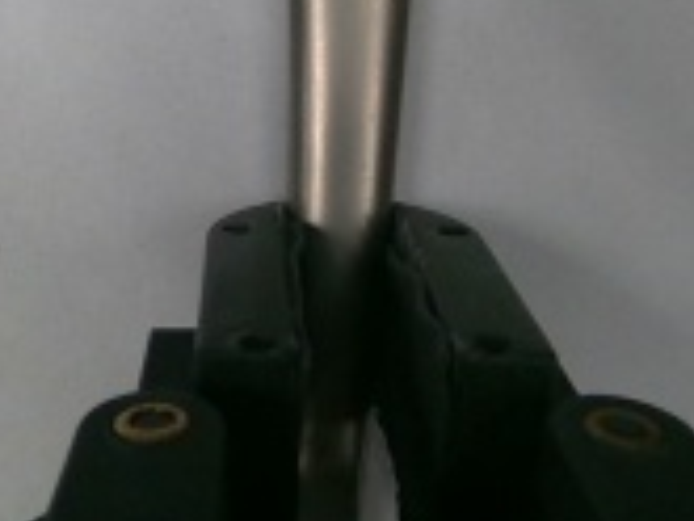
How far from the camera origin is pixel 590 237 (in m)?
0.109

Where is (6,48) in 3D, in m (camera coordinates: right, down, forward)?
(-0.038, -0.024, 0.097)

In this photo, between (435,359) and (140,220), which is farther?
(140,220)

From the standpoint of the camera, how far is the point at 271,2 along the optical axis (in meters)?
0.099

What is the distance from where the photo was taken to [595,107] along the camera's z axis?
0.106m

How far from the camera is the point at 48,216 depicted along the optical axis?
0.101m

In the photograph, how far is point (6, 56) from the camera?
9.7 centimetres

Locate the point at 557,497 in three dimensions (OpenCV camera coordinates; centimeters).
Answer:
(1.5, 1.7, 6.9)

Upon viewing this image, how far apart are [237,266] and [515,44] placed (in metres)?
0.045

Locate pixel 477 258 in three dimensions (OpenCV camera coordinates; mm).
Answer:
(11, 0, 82)

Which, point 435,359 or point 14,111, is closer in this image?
point 435,359

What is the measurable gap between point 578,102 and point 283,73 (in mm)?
33

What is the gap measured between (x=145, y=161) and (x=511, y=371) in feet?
0.164

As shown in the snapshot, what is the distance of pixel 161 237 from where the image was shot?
0.104 meters

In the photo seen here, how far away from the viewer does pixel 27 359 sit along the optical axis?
10.5 centimetres

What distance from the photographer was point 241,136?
0.336ft

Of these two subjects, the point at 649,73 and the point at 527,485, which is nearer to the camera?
the point at 527,485

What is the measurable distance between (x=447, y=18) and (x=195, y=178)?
0.033m

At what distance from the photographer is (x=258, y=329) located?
0.072 metres

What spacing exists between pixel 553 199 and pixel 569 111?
0.010 m

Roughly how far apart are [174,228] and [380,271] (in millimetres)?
28
